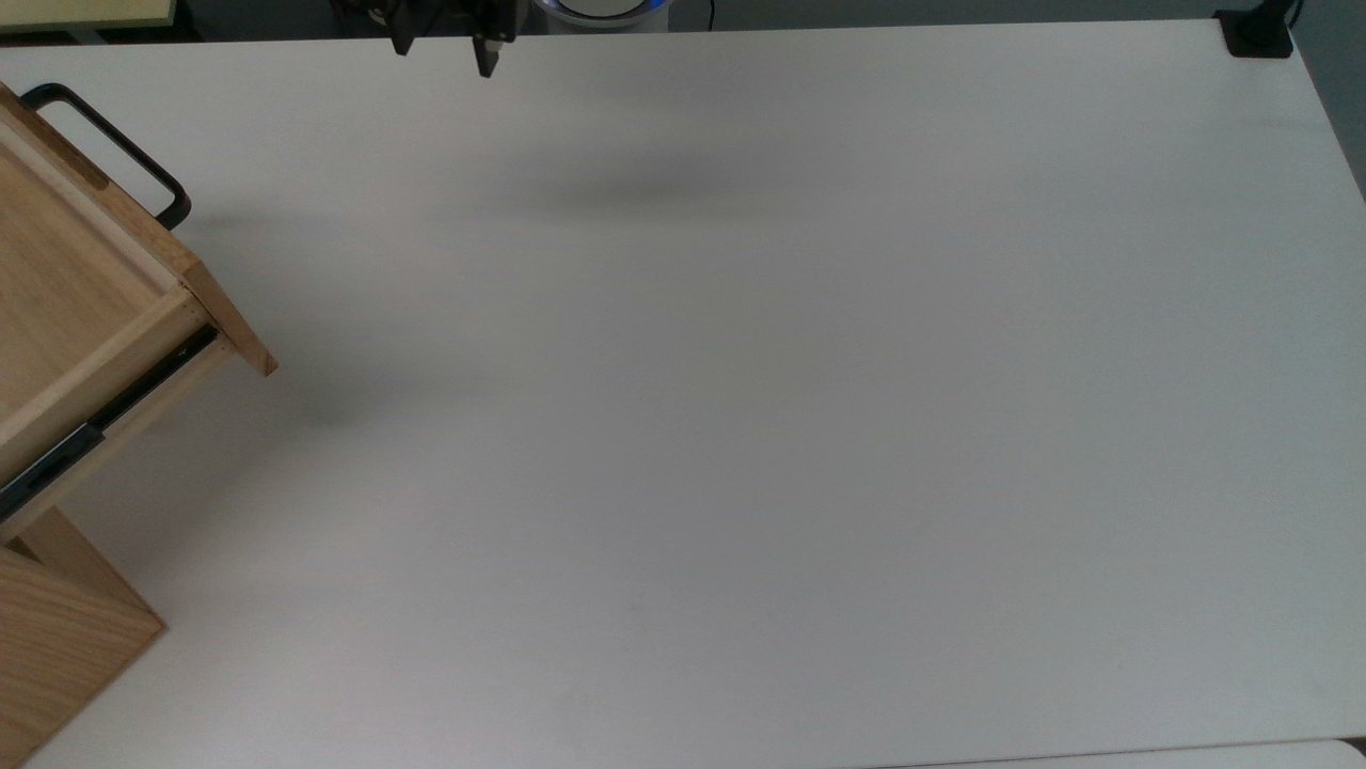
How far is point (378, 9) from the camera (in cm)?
63.9
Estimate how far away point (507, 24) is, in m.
0.616
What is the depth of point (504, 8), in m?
0.604
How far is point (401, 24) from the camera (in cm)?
66.8
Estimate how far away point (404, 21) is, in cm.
67.1
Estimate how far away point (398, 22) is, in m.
0.663
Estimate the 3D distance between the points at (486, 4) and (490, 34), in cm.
2.0
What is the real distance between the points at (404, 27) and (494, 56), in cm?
7.4
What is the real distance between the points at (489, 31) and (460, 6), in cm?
3.0
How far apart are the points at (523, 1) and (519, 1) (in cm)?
1.4
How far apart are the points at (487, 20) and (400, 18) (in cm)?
7.6
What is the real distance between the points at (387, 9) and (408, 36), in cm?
3.8
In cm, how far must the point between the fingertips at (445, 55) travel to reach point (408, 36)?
3.0
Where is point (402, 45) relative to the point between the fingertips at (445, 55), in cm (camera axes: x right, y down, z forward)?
-3.0, -0.6, -0.3
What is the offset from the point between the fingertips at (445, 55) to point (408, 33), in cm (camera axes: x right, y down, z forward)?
-2.6, -1.5, -0.1
